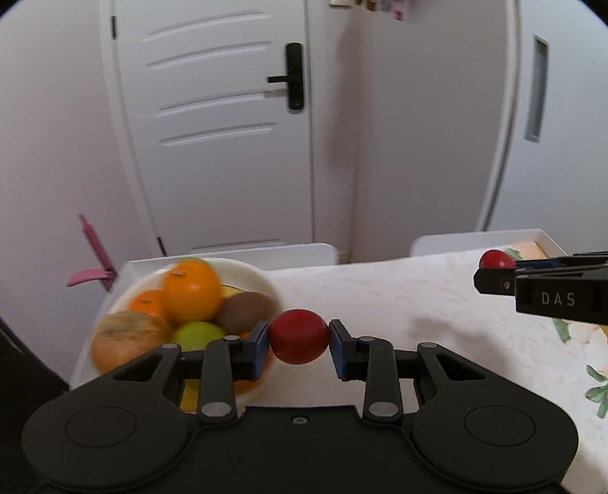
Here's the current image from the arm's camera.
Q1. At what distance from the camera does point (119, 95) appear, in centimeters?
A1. 82.6 centimeters

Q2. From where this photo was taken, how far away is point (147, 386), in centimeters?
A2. 6.5 centimeters

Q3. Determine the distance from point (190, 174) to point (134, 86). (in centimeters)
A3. 47.3 centimeters

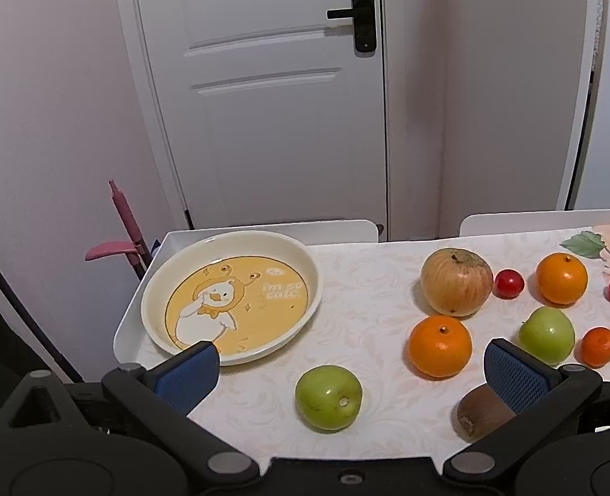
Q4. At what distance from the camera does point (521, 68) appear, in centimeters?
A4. 60.6 centimeters

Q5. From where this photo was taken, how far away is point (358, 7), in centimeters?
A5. 105.5 centimeters

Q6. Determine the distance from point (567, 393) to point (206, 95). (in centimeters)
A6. 136.4 centimeters

